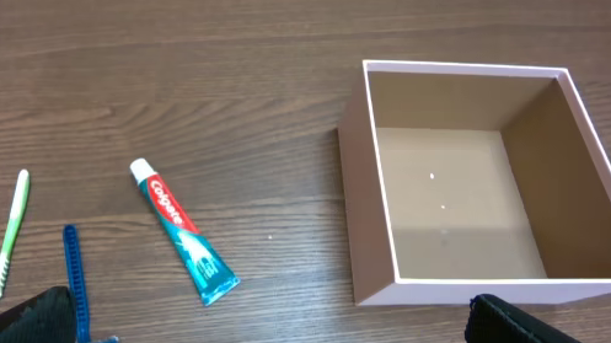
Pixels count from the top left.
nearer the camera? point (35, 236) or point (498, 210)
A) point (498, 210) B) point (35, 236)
B) point (35, 236)
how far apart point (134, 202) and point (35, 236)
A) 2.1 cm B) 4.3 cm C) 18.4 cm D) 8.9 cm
D) 8.9 cm
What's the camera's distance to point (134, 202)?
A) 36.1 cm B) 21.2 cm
A) 36.1 cm
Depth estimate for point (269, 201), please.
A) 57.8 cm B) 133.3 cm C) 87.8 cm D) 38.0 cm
D) 38.0 cm
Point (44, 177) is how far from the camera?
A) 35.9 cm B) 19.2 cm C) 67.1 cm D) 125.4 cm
A) 35.9 cm
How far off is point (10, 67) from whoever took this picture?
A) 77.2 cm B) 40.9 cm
B) 40.9 cm
